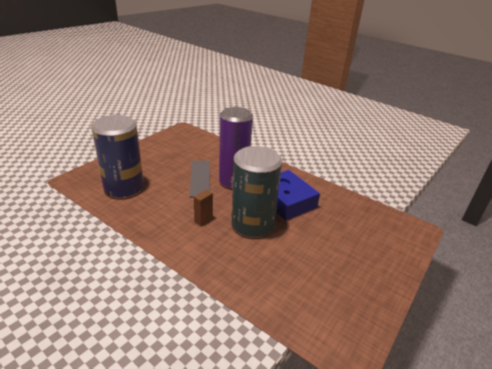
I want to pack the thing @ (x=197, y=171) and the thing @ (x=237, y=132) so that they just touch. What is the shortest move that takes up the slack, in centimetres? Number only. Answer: 1.7
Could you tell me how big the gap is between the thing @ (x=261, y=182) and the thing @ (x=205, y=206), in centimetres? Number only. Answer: 2.9
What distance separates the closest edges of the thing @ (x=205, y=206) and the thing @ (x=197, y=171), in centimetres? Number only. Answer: 4.4
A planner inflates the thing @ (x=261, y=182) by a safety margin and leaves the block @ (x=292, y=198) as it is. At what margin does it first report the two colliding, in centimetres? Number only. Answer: 1.7
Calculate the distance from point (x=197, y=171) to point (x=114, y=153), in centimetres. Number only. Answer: 16.8
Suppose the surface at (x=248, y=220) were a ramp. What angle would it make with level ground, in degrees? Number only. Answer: 90
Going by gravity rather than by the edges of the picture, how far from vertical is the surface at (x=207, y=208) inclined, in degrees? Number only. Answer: 0
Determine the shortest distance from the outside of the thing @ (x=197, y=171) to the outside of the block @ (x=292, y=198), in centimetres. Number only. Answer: 8.0
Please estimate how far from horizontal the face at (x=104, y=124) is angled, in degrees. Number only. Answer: 0
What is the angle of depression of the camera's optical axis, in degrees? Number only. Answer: 35
